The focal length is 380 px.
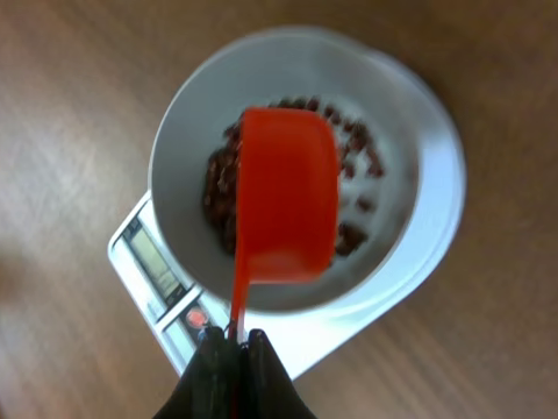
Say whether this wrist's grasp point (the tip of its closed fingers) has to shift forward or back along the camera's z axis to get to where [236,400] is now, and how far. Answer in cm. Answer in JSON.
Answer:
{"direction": "back", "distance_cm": 2.2}

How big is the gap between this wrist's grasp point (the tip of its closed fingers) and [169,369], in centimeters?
20.2

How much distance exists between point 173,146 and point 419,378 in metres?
0.182

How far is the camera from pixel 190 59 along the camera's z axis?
279mm

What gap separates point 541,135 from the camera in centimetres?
20.6

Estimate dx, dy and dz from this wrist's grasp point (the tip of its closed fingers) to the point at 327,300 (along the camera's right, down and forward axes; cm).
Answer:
(2.8, 0.1, 5.4)

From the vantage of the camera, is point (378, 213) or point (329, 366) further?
point (329, 366)

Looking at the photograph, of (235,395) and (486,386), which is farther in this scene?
(486,386)

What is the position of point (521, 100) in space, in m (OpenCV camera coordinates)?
(0.126, -0.057, 0.209)

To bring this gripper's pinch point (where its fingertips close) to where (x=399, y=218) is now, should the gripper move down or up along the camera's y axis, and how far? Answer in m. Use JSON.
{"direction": "up", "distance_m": 0.031}

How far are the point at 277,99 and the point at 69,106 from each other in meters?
0.222

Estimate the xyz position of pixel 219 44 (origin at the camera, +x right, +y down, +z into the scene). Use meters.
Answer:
(-0.044, -0.120, 0.272)

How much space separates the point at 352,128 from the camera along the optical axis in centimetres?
19.1

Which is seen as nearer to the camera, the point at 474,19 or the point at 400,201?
the point at 400,201

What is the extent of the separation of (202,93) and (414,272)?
13.4cm

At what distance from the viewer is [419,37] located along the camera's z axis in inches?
8.97

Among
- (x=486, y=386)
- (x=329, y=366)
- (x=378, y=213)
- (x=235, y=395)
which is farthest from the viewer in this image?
(x=329, y=366)

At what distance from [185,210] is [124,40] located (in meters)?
0.199

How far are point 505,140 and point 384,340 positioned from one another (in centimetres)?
12.6

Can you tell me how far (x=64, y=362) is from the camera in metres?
0.299

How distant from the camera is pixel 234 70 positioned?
0.582 feet

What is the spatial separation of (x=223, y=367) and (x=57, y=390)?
31.3cm

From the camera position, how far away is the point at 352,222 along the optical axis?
0.189m

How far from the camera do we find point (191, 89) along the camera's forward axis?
0.176 m

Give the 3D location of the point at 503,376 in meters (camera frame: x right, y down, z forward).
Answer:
(0.114, 0.085, 0.202)

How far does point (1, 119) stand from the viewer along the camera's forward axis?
13.73 inches

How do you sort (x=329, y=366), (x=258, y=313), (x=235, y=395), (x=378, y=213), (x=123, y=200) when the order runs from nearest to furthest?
1. (x=235, y=395)
2. (x=258, y=313)
3. (x=378, y=213)
4. (x=329, y=366)
5. (x=123, y=200)
